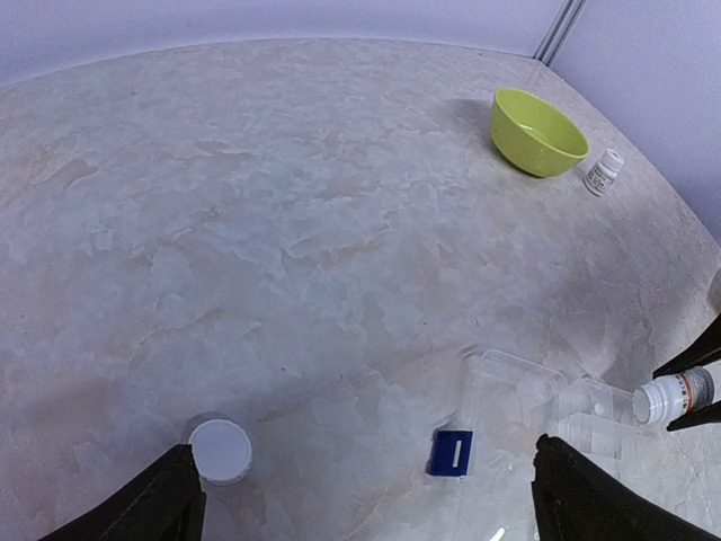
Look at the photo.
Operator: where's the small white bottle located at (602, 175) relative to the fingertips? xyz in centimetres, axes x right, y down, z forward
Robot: [26.5, -15.7, 28.3]
